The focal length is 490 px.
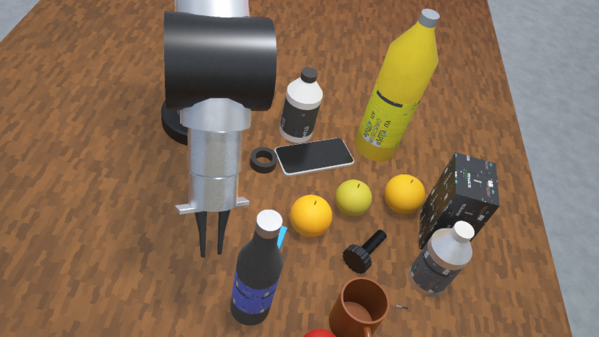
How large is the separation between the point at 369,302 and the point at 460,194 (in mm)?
217

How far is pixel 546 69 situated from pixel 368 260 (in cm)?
225.3

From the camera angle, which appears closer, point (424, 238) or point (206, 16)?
point (206, 16)

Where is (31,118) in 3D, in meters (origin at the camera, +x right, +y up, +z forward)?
(-0.494, 0.092, 0.908)

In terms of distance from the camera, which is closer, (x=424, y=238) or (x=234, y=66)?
(x=234, y=66)

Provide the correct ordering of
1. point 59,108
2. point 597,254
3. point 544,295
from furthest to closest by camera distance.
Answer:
point 597,254, point 59,108, point 544,295

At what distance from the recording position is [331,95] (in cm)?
110.1

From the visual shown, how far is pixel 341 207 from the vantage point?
2.824 feet

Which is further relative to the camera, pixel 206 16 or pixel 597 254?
pixel 597 254

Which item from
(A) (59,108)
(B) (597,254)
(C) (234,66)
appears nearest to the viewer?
(C) (234,66)

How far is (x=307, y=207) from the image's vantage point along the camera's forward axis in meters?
0.804

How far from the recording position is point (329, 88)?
1.115 m

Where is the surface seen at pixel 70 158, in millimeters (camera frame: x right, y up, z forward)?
(-401, 17, 864)

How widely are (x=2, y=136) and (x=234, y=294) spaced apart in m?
0.526

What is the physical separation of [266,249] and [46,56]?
729 millimetres

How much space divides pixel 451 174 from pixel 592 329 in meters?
1.184

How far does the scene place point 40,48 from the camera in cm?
103.6

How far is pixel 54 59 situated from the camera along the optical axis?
3.347 feet

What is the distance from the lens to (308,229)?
804mm

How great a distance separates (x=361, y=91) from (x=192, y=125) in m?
0.657

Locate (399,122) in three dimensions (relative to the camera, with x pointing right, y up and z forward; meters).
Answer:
(0.185, 0.085, 0.912)

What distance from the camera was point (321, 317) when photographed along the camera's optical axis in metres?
0.753

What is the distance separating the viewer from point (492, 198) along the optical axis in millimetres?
754
